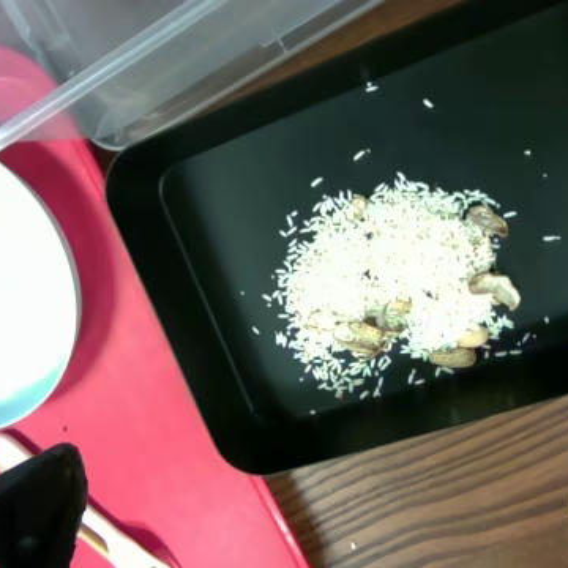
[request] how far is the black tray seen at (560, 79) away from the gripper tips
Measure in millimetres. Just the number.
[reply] 235
